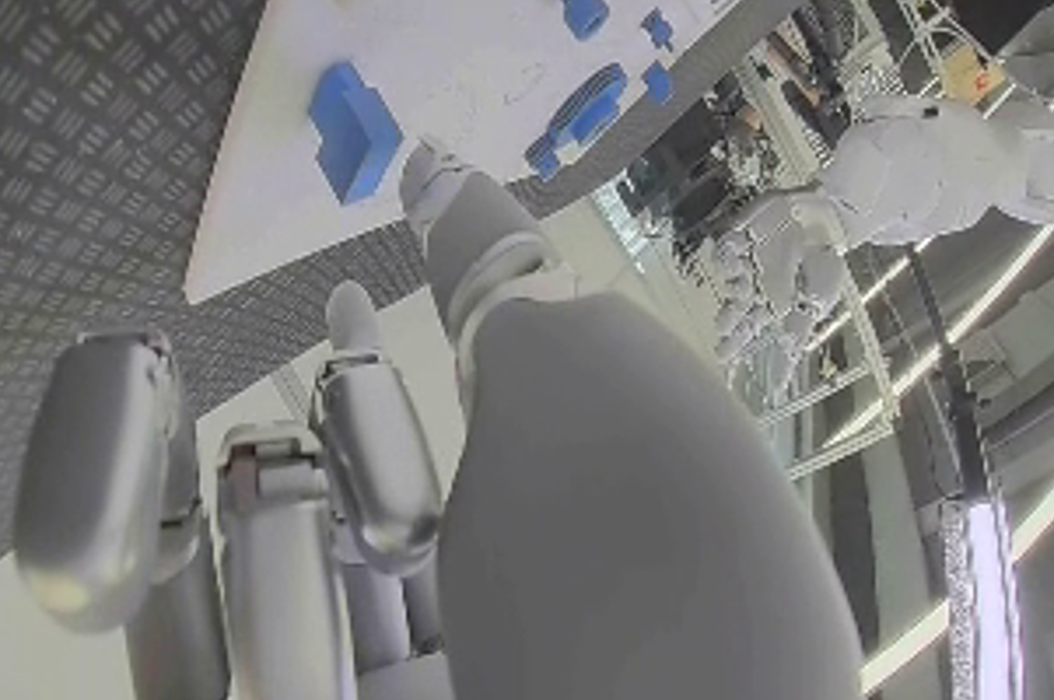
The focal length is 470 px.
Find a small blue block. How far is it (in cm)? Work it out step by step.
Location: (351, 127)
Endpoints: (321, 145), (387, 112)
Size in pixels = √((387 - 321)² + (145 - 112)²) = 74 px
Real size ≈ 1.9 cm
Depth = focal length · real size / size in pixels = 470 · 1.9 / 74 = 12.1 cm
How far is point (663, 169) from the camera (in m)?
2.00
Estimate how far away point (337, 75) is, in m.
0.11
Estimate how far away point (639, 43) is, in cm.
27.0
